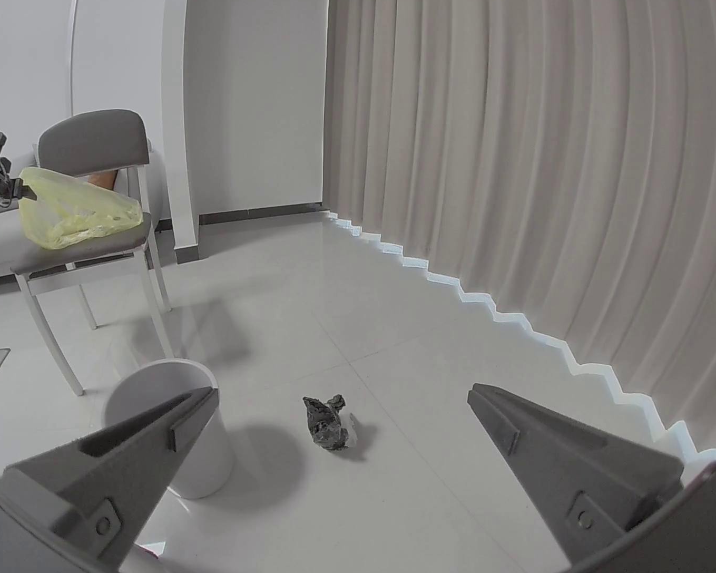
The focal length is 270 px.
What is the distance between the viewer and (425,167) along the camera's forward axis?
4.324ft

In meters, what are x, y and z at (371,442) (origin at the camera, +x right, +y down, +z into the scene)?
(0.037, 0.383, 0.631)

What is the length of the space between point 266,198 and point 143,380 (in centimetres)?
198.5

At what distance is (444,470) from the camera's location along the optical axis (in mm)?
567

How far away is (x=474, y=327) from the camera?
1067mm

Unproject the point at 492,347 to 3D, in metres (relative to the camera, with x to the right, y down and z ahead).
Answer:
(0.498, 0.232, 0.958)

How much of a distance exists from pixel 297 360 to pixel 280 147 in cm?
186.5

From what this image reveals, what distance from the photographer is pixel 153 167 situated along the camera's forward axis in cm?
142.6

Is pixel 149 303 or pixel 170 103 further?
pixel 170 103

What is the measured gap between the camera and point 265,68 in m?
1.656

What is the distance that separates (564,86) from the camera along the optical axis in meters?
0.653

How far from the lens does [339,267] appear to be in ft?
4.853

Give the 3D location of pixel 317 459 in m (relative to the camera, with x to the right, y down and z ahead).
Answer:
(-0.087, 0.403, 0.580)

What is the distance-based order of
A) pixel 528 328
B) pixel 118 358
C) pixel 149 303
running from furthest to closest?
pixel 528 328
pixel 118 358
pixel 149 303

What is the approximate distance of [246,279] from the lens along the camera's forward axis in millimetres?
1298

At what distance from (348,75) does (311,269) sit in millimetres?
1464

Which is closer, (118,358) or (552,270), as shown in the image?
(118,358)

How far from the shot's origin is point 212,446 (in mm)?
421

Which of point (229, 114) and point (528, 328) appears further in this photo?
point (229, 114)

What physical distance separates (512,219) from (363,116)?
1210mm

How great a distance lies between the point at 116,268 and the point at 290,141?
64.17 inches

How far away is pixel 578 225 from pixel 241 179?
219.5 centimetres

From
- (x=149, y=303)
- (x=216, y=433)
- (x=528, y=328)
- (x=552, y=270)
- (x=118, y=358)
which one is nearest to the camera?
(x=216, y=433)
